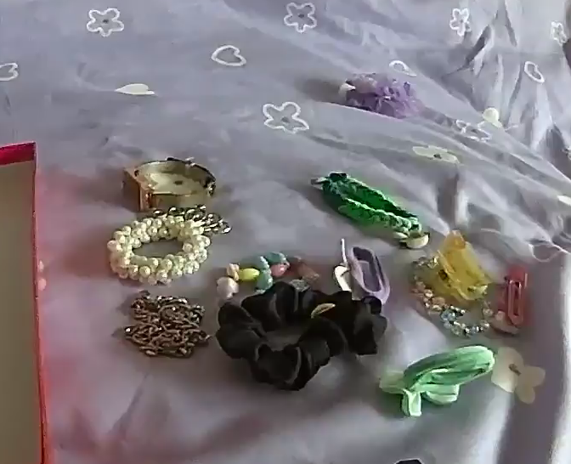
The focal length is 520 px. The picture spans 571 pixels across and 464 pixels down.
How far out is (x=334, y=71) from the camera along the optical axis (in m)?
0.595

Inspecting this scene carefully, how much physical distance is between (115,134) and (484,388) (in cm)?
33.0

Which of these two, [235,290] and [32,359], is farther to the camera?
[235,290]

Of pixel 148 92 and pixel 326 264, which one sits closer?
pixel 326 264

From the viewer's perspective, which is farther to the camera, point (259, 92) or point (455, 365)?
point (259, 92)

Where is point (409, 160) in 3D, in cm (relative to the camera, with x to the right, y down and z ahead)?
(10.7, -6.3, 44.1)

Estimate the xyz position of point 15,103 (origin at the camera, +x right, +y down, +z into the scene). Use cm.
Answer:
(-24.0, -12.7, 42.9)

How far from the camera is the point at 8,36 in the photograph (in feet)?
1.636

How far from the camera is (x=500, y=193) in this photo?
432mm

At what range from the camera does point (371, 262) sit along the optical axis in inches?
12.35

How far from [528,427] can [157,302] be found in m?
0.201

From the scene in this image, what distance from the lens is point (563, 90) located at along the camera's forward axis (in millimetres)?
745

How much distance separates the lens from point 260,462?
18.4 cm

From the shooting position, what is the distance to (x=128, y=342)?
242 mm

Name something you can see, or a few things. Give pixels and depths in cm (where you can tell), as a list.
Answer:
- metal cuff (167, 183): 37.3 cm
- purple bedspread (100, 11): 55.0 cm
- pearl bracelet (159, 257)
- chain (167, 326)

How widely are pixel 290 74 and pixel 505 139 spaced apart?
0.265 meters

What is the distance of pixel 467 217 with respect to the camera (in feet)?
1.322

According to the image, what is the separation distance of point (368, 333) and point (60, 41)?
47.1 cm
